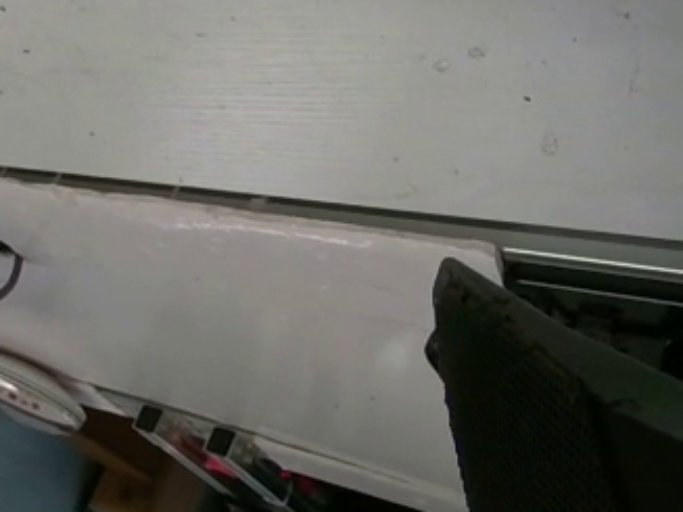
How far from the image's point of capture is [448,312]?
14.4 centimetres

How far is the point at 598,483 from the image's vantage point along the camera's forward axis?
88 millimetres

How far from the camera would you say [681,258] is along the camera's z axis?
357mm

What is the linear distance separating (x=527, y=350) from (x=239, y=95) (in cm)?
26.6

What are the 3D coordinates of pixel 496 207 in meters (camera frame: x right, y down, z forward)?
(0.066, -0.021, 0.364)

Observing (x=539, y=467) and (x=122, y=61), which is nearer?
(x=539, y=467)

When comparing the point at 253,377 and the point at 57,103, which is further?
the point at 253,377

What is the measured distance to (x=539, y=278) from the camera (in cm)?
39.8

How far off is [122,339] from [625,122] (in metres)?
0.60

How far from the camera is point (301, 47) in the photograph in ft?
1.01

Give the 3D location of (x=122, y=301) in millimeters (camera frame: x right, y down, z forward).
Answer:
(-184, 38, 675)

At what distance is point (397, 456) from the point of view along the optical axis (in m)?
0.80

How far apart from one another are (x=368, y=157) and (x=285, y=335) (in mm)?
263

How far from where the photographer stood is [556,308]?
40.9cm

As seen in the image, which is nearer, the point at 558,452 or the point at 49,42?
the point at 558,452

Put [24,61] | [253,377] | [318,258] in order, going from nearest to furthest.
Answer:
[24,61], [318,258], [253,377]

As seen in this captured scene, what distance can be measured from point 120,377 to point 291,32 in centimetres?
72.1

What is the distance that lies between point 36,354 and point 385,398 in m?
0.55

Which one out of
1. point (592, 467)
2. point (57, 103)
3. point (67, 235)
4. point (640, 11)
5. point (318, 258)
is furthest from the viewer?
point (67, 235)

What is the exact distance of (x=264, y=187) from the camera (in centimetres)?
41.8

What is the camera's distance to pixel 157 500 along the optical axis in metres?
4.33

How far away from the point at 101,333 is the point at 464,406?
0.71m

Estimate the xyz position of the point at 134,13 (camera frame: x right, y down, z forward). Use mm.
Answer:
(-85, -100, 323)
